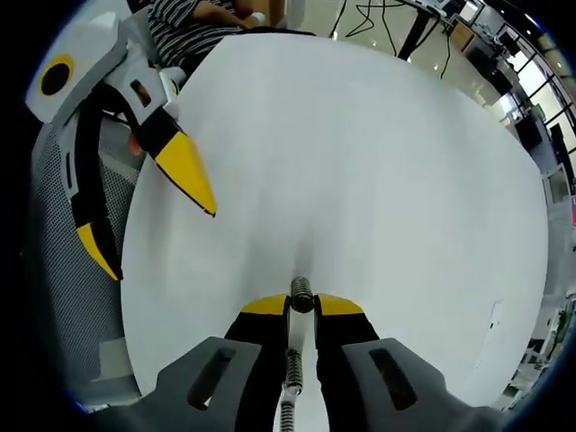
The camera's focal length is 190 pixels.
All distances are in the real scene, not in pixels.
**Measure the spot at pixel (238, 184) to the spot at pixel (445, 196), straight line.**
24.2 cm

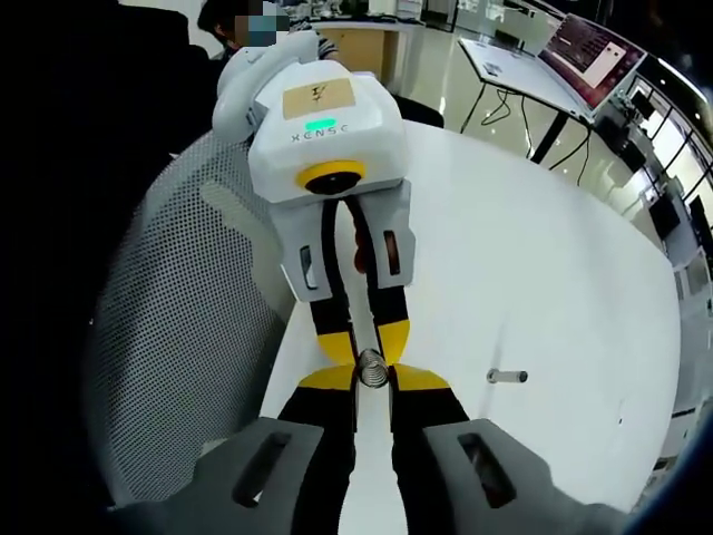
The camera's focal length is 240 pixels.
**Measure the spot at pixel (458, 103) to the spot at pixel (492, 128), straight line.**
52.3 cm

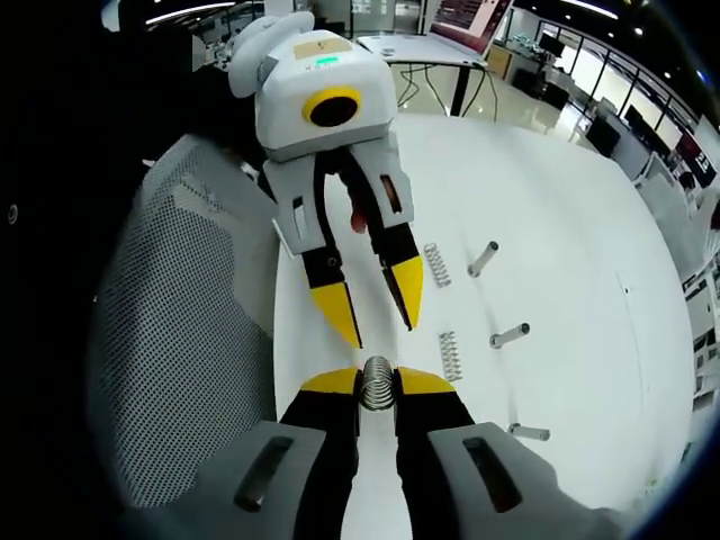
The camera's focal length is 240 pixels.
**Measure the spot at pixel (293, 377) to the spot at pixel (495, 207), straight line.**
35.1 cm

